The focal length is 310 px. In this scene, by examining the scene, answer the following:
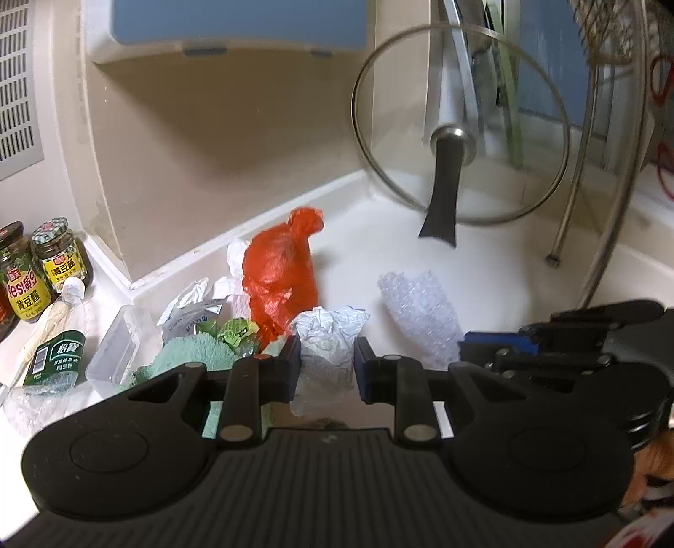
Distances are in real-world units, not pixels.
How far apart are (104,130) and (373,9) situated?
1.556 ft

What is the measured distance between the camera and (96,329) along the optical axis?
0.284 m

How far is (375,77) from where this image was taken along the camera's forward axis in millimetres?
488

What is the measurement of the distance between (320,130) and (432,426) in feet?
1.398

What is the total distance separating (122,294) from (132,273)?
0.029 m

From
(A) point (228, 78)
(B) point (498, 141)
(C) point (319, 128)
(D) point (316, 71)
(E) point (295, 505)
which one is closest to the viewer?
(E) point (295, 505)

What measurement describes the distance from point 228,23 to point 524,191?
0.485 meters

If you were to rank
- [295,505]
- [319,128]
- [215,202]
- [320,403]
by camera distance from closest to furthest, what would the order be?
[295,505] < [320,403] < [215,202] < [319,128]

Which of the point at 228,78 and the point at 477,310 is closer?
the point at 228,78

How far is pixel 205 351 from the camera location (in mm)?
199

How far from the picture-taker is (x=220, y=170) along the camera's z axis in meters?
0.308

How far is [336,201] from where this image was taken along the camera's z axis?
49.8cm

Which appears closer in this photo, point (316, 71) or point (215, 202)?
point (215, 202)

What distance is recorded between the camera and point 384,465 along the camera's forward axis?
5.1 cm

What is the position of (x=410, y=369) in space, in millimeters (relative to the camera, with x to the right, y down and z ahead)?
(26, 32, 92)

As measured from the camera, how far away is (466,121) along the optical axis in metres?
0.461

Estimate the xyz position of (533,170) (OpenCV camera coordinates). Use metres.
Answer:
(0.348, -0.161, 0.432)

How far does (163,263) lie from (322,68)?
1.062 feet

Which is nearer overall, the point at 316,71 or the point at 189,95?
the point at 189,95

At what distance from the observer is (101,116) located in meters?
0.183

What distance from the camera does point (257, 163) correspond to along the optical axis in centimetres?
34.9

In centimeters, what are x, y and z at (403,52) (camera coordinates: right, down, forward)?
(13.0, -36.8, 44.0)

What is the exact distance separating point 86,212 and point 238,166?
0.665 feet
